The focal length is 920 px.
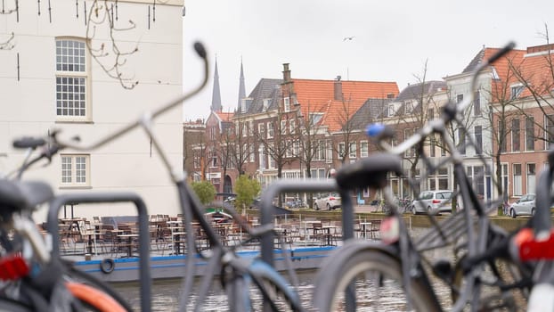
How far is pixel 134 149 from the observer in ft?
80.1

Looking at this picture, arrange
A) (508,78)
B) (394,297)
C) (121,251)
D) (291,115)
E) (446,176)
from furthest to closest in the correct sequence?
1. (291,115)
2. (446,176)
3. (508,78)
4. (121,251)
5. (394,297)

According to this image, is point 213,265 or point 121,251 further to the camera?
point 121,251

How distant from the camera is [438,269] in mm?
2301

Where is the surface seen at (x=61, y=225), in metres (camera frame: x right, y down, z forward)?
(-4.70, 1.53, 20.22)

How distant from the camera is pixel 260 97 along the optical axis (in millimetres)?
59469

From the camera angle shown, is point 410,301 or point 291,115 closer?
point 410,301

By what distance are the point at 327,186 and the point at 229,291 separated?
47cm

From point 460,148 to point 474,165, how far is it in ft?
130

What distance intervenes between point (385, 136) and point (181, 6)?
23.4 meters

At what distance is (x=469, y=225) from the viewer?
7.41ft

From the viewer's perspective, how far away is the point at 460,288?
2.32 meters

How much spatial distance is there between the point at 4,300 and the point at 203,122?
69.9m

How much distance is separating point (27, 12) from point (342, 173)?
22.2m

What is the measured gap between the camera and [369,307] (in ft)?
10.5

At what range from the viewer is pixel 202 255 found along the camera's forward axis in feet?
7.70

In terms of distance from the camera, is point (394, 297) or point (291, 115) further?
point (291, 115)

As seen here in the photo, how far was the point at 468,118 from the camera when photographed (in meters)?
36.0

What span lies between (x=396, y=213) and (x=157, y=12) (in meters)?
23.0

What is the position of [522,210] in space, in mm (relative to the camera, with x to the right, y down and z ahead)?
(8383, 1871, 31594)

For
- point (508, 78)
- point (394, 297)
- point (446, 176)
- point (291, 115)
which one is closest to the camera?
point (394, 297)

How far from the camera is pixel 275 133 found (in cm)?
4856

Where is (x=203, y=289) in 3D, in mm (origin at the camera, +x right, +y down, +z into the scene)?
(-176, 318, 2209)
